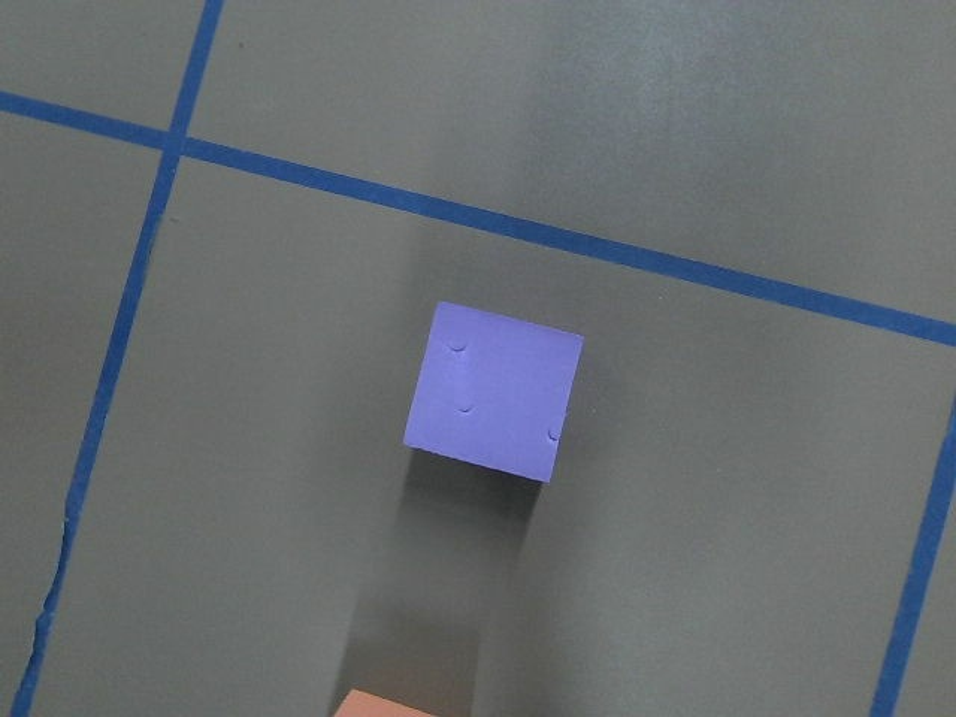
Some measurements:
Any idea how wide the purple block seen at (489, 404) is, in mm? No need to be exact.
Best guess: 60 mm.
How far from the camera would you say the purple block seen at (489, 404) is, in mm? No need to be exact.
Maybe 275 mm.
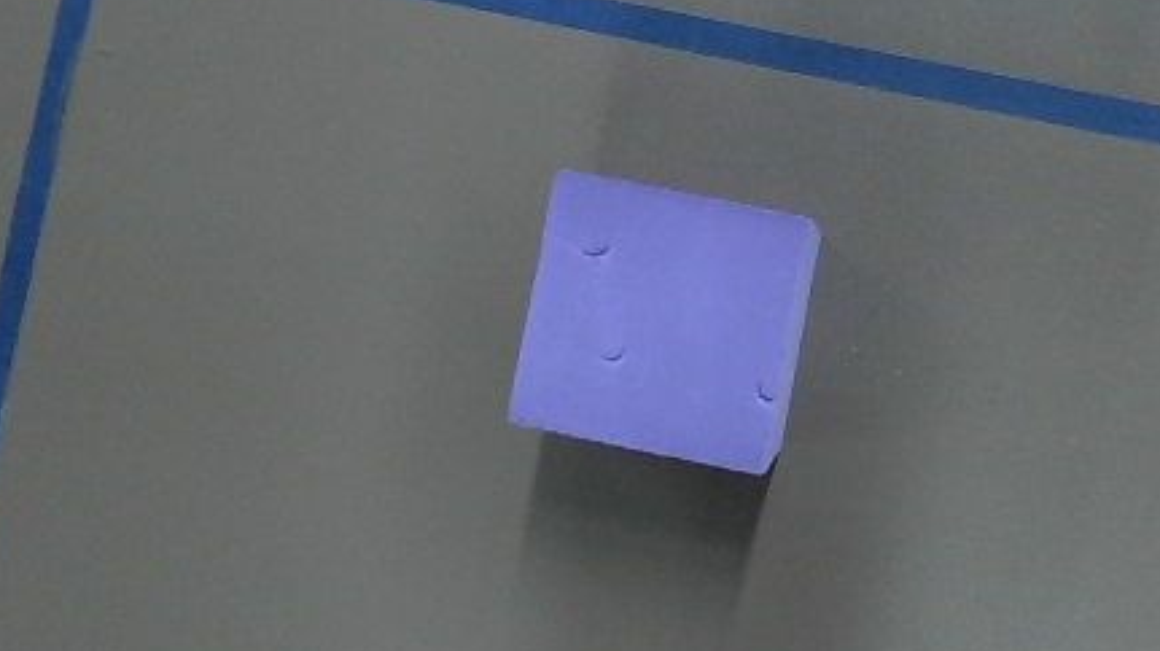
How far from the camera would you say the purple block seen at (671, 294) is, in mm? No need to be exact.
Maybe 284 mm.
